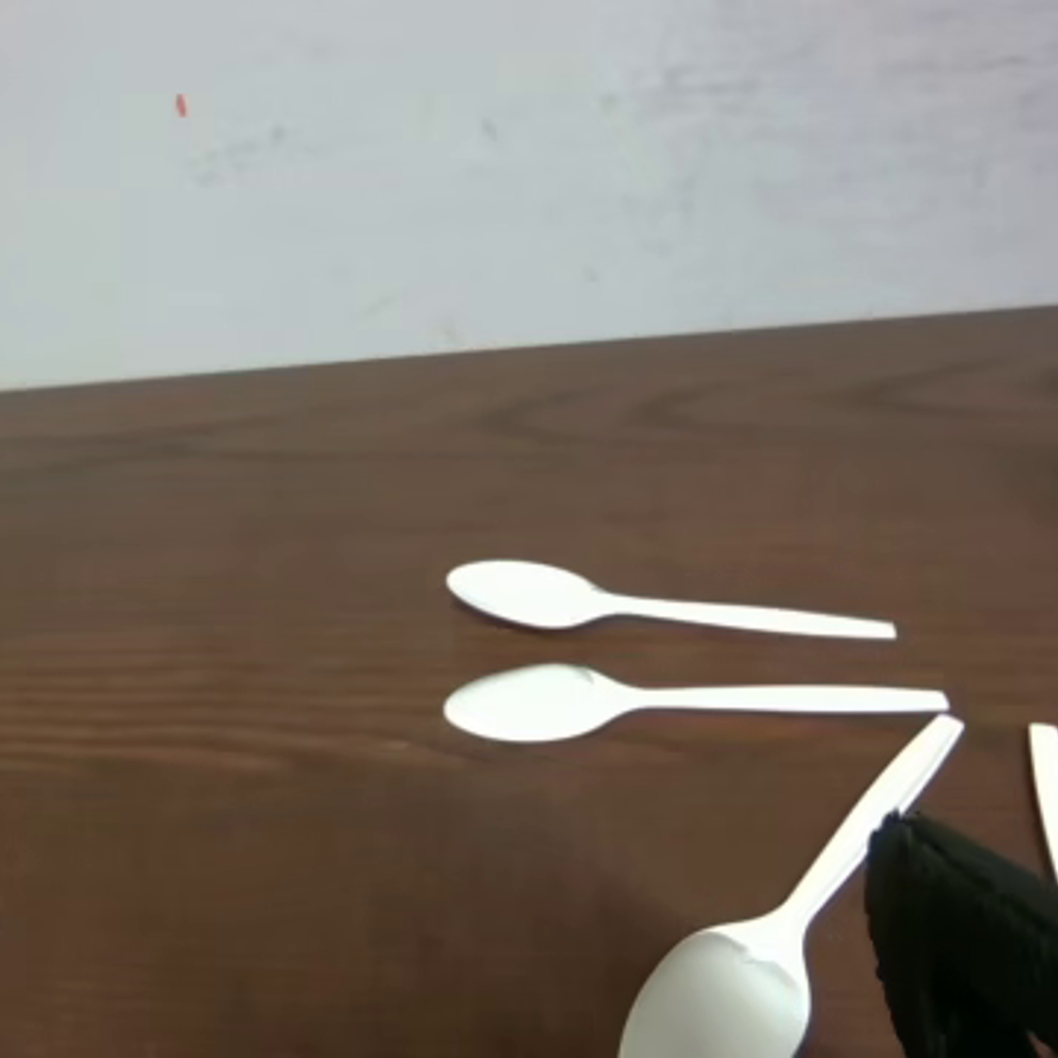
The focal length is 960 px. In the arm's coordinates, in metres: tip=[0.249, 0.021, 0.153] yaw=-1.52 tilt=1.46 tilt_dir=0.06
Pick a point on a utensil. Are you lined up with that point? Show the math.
Utensil: at (727, 1003)
Where the gripper would land if lowered vertically: below the picture
Offset right in the picture: about 0.064 m
Offset up in the picture: about 0.077 m
Picture right, in the arm's axes = (cos(yaw), sin(yaw)) = (cos(-1.52), sin(-1.52)) = (0.051, -0.999)
Picture up, in the arm's axes = (-sin(yaw), cos(yaw)) = (0.999, 0.051)
Move = offset right * picture right + offset up * picture up = 0.064 * (0.051, -0.999) + 0.077 * (0.999, 0.051) = (0.080, -0.060) m
New position = tip + move = (0.249, 0.021) + (0.080, -0.060) = (0.329, -0.039) m
Length of the move = sqrt(0.080^2 + (-0.060)^2) = 0.100 m
Lined up (within 0.02 m)? 0.100 >= 0.02, so no
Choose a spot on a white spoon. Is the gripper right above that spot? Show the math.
White spoon: at (524, 592)
Where the gripper would land if lowered vertically: below the picture
Offset right in the picture: about 0.030 m
Offset up in the picture: about 0.250 m
Picture right, in the arm's axes = (cos(yaw), sin(yaw)) = (cos(-1.52), sin(-1.52)) = (0.051, -0.999)
Picture up, in the arm's axes = (-sin(yaw), cos(yaw)) = (0.999, 0.051)
Move = offset right * picture right + offset up * picture up = 0.030 * (0.051, -0.999) + 0.250 * (0.999, 0.051) = (0.251, -0.017) m
New position = tip + move = (0.249, 0.021) + (0.251, -0.017) = (0.500, 0.004) m
Length of the move = sqrt(0.251^2 + (-0.017)^2) = 0.252 m
Lined up (within 0.02 m)? 0.252 >= 0.02, so no
